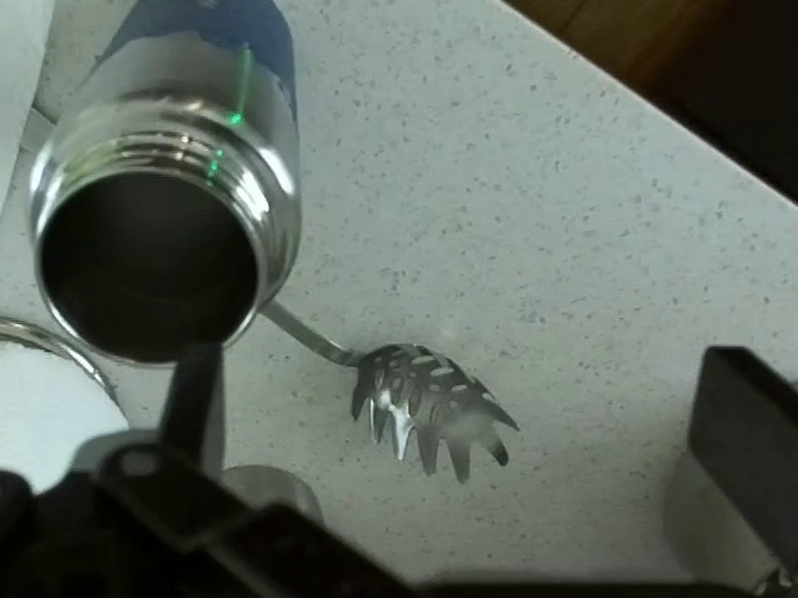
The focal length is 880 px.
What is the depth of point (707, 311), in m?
0.45
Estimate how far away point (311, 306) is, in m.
0.44
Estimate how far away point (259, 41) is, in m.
0.29
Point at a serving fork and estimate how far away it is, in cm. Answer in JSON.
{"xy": [434, 402], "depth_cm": 44.0}
